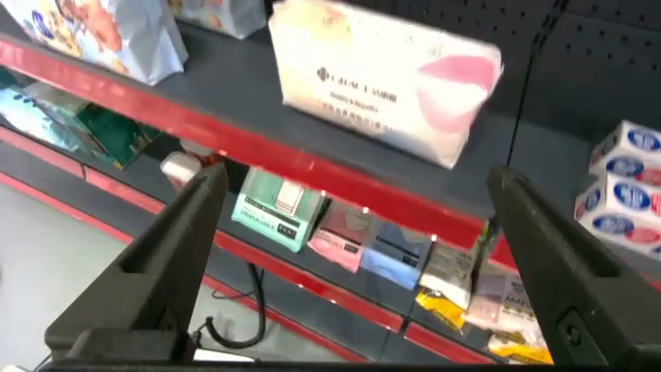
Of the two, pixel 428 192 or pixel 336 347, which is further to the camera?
pixel 336 347

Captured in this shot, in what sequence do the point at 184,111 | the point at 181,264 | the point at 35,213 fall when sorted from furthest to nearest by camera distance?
1. the point at 35,213
2. the point at 184,111
3. the point at 181,264

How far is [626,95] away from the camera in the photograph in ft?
1.33

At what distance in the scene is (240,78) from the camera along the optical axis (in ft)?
1.39

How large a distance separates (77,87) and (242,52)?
222mm

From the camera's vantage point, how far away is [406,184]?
33.4 centimetres

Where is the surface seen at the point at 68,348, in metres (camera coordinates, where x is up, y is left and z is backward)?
(-0.030, 0.048, -0.065)

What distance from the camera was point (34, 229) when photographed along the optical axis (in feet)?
4.38

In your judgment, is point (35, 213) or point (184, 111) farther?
point (35, 213)

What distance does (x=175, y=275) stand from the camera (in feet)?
0.29

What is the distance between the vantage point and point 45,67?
1.527ft

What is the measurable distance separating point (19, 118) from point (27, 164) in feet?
1.61

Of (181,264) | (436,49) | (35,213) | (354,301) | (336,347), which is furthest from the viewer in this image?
(35,213)

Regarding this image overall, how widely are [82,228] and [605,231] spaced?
5.088ft

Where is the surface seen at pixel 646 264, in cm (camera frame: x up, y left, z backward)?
(-6.3, -26.8, -28.5)

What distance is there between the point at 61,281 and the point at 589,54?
5.218 ft

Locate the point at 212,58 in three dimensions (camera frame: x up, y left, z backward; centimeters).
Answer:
(16.9, 14.6, -44.7)

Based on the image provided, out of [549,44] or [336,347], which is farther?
[336,347]

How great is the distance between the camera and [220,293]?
1.17 m

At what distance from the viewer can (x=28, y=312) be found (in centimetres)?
120.3

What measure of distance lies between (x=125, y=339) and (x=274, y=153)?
0.32m

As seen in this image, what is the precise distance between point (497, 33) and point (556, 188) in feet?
0.84

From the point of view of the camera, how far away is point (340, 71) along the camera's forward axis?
304mm
